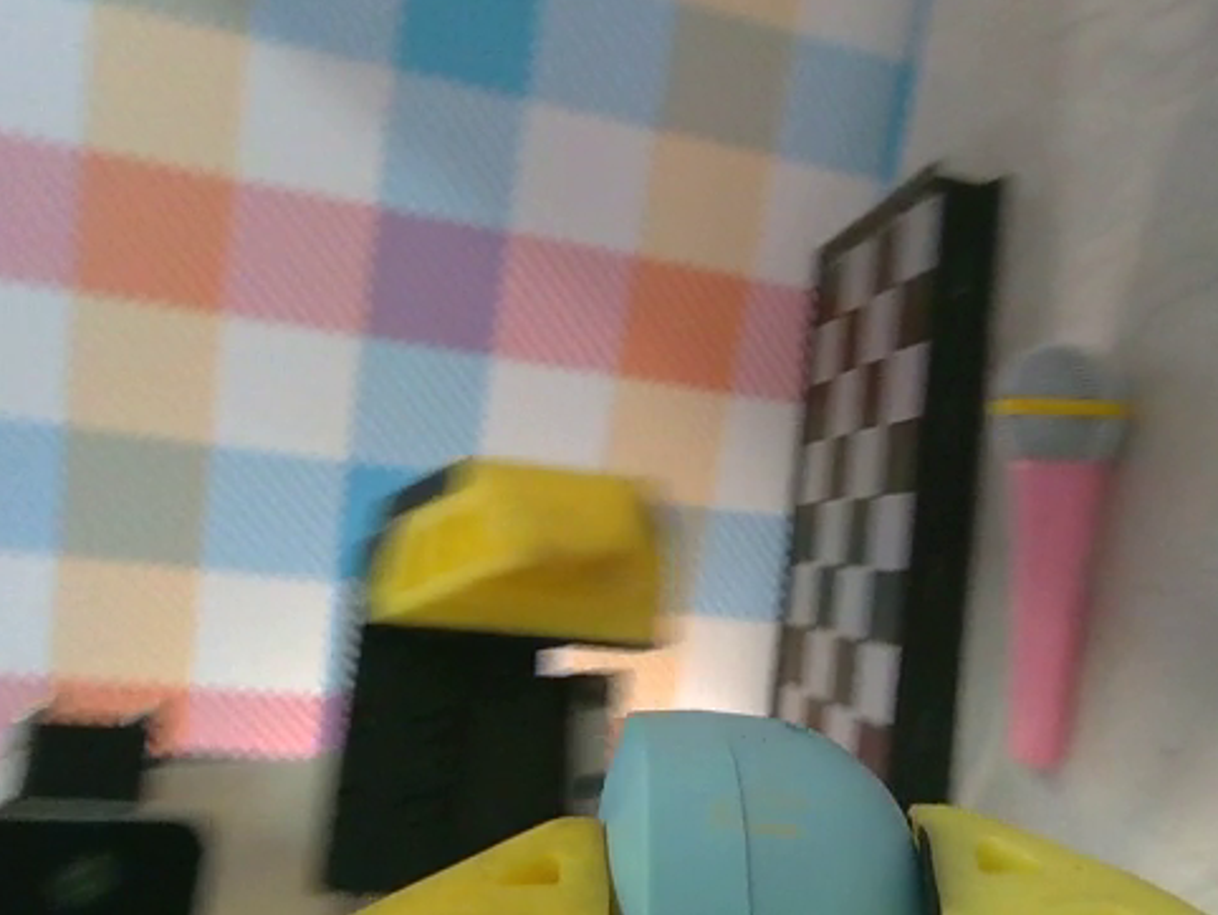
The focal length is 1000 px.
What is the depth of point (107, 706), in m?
0.678
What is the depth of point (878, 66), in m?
0.726
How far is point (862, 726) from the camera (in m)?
0.530
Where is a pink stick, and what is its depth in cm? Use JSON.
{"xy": [1052, 552], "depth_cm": 41.5}
